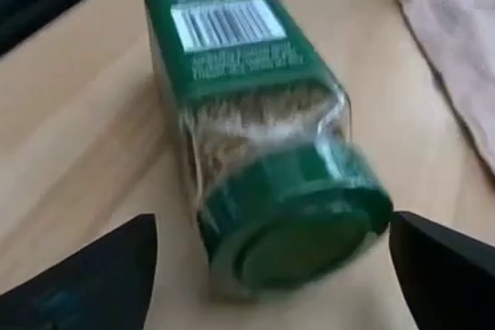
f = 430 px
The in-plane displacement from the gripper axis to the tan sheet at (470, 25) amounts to 10 centimetres right and 5 centimetres up.
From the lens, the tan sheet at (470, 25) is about 20 centimetres away.
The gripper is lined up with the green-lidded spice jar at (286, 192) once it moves 0 centimetres right and 2 centimetres up.
